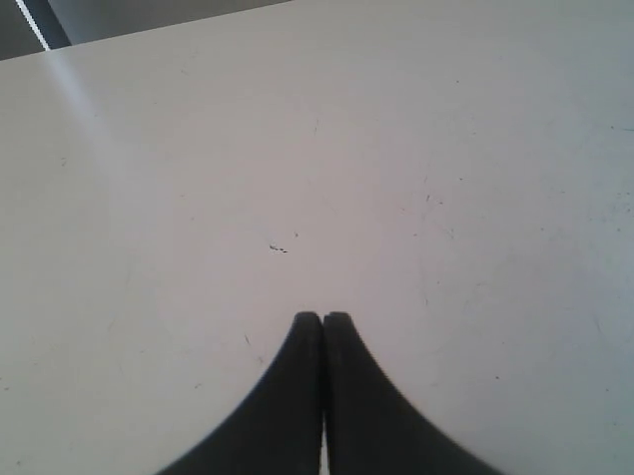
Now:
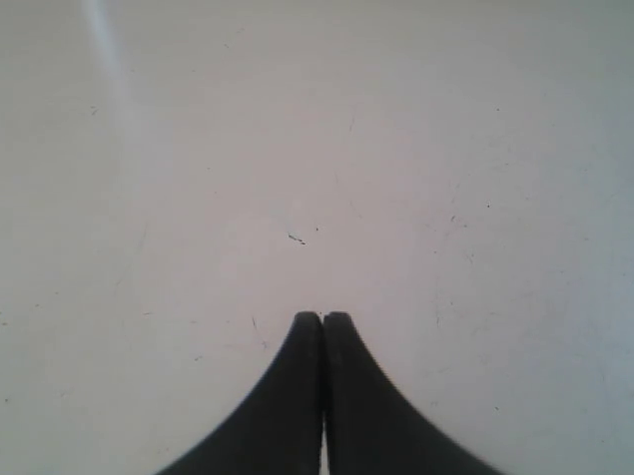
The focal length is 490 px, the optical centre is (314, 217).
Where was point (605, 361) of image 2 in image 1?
[596, 311]
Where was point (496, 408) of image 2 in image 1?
[495, 378]
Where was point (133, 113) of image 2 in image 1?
[101, 155]
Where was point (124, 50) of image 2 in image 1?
[84, 95]
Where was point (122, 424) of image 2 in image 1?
[131, 464]
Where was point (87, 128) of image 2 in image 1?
[59, 179]
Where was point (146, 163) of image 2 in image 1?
[120, 202]
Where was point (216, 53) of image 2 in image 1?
[174, 80]
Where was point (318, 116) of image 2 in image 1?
[283, 123]
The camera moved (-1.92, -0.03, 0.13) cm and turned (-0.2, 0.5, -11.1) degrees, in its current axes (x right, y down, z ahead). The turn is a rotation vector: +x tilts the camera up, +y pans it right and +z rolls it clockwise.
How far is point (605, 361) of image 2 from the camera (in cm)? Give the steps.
Match in image 1: (596, 311)
Lens distortion: small
With the camera's turn undone = (596, 311) rotated by (0.2, -0.5, 11.1) degrees = (567, 361)
Parallax in x = 567 − 605 = -38 px
Pixels from centre = 567 − 314 = 253 px
Depth = (focal length × move right − pixels from centre × move ahead) ÷ parallax = (490 × (-1.92) − 253 × 0.13) ÷ (-38) = (-940.8 − 32.89) ÷ (-38) = -973.69 ÷ (-38) = 25.6 cm
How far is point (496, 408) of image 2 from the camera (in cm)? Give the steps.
Match in image 1: (495, 378)
Lens distortion: small
With the camera's turn undone = (495, 378) rotated by (0.2, -0.5, 11.1) degrees = (456, 407)
Parallax in x = 456 − 496 = -40 px
Pixels from centre = 456 − 314 = 142 px
Depth = (focal length × move right − pixels from centre × move ahead) ÷ parallax = (490 × (-1.92) − 142 × 0.13) ÷ (-40) = (-940.8 − 18.46) ÷ (-40) = -959.26 ÷ (-40) = 24.0 cm
